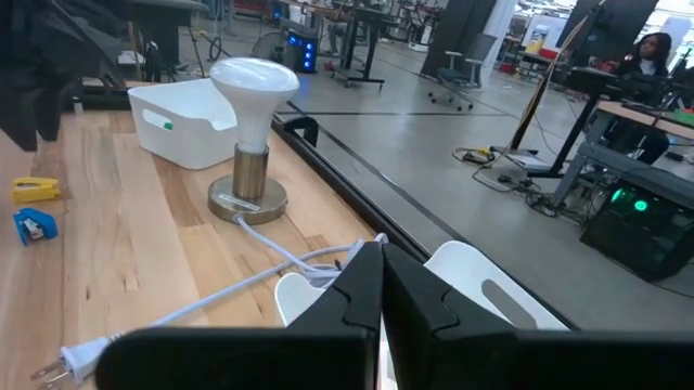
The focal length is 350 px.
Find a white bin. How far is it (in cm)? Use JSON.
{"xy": [184, 117], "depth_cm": 45.4}
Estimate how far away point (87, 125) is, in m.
0.550
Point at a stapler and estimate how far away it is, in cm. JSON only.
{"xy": [33, 189], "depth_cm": 37.2}
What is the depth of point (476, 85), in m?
4.988
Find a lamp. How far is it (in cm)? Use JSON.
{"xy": [254, 81], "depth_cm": 35.2}
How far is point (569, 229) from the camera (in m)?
2.542
